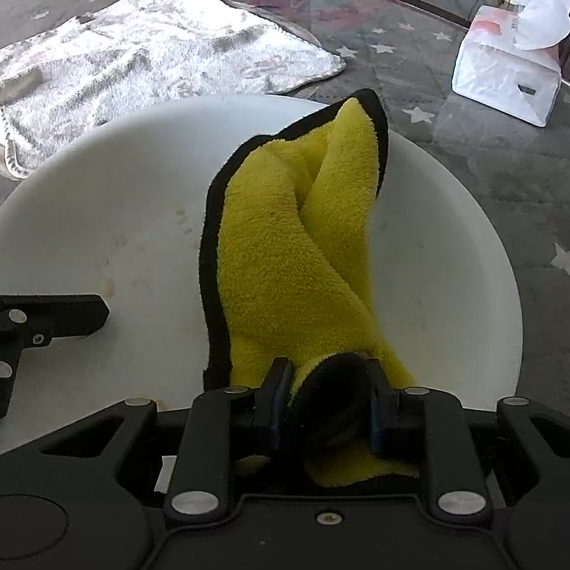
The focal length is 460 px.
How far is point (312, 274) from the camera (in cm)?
13.8
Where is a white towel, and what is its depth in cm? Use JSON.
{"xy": [154, 48], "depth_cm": 33.7}
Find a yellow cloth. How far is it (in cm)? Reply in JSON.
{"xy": [286, 249], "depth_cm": 14.0}
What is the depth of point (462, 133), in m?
0.32
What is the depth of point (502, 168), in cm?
29.9
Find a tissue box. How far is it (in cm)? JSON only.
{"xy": [499, 76], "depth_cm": 32.9}
